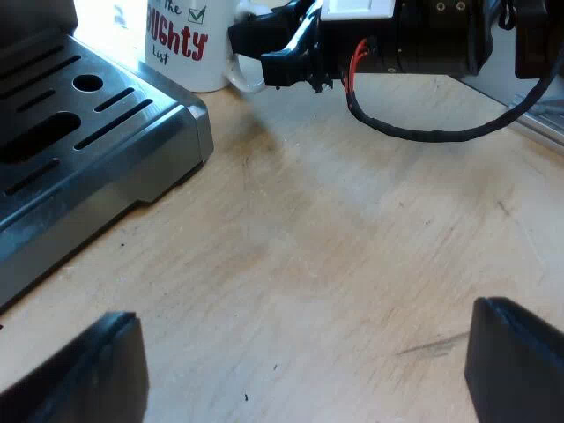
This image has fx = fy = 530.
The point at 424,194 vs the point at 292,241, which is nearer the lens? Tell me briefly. The closer one is the point at 292,241.
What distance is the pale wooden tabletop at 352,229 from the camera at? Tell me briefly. The camera is 15.9 in from the pale wooden tabletop at 352,229.
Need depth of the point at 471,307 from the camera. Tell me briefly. The point at 471,307 sits about 15.1 in away.
